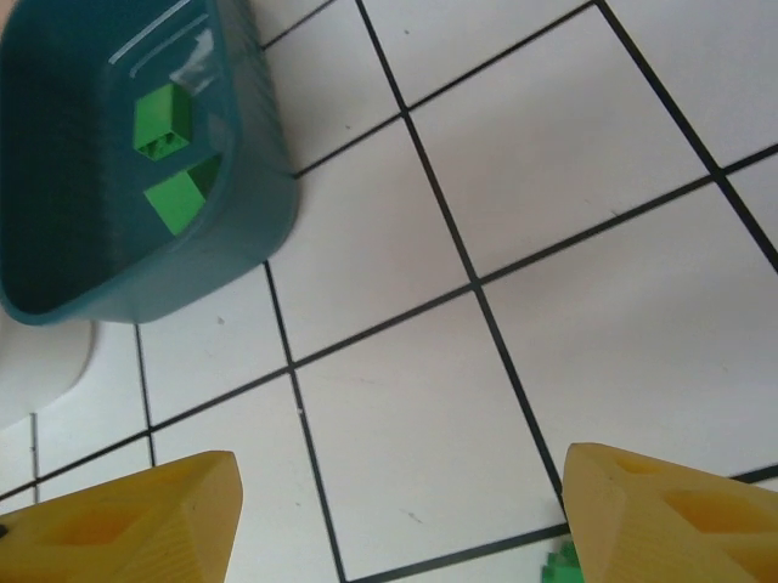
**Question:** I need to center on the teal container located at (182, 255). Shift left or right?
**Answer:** Left.

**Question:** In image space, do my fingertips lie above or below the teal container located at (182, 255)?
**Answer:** In the shot, the fingertips are below the teal container located at (182, 255).

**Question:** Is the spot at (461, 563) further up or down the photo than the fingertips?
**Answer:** The spot at (461, 563) is further down in the photo.

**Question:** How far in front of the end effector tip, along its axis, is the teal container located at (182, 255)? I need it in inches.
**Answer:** About 4.8in along the axis.

